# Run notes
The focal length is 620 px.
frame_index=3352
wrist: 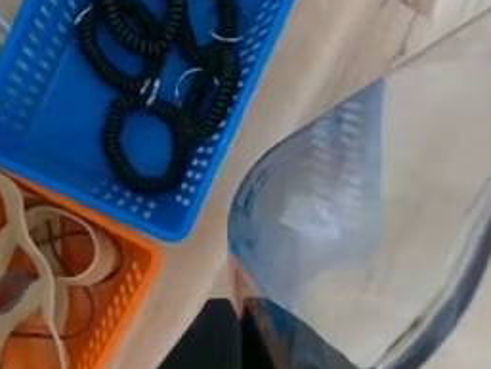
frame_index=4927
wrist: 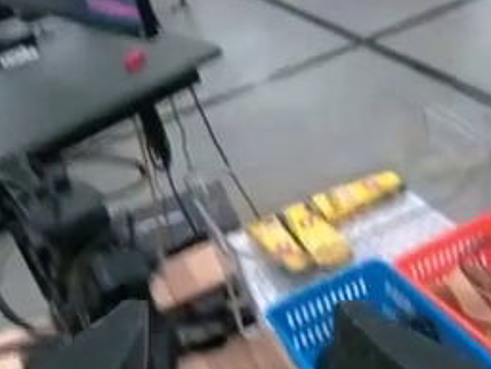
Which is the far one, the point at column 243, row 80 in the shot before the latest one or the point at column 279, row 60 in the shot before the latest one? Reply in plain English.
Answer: The point at column 279, row 60 in the shot before the latest one lies farther out.
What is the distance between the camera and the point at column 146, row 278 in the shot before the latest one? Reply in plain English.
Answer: 29.0 cm.
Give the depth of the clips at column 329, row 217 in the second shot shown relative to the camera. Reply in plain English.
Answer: The clips at column 329, row 217 in the second shot shown sits about 68.1 cm away.
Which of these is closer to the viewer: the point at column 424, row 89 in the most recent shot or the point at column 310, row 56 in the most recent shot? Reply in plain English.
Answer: The nearer one is the point at column 424, row 89 in the most recent shot.
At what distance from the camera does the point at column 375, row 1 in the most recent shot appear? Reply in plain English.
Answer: It's roughly 406.8 cm from the lens.
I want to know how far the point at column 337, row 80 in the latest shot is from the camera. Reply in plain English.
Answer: 325.7 cm from the camera.
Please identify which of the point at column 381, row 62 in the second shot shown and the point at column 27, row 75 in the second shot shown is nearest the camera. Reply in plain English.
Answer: The point at column 27, row 75 in the second shot shown is closer to the camera.
